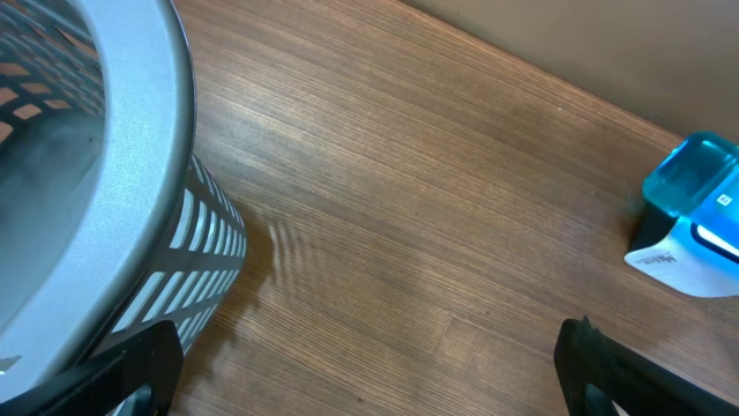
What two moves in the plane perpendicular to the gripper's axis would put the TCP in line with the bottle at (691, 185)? Move the gripper 0.270 m to the right and 0.047 m down.
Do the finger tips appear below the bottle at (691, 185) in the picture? Yes.
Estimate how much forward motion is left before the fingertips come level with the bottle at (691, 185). The bottle at (691, 185): 0.218 m.
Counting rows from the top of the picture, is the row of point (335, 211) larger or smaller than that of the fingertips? The row number is smaller for point (335, 211).
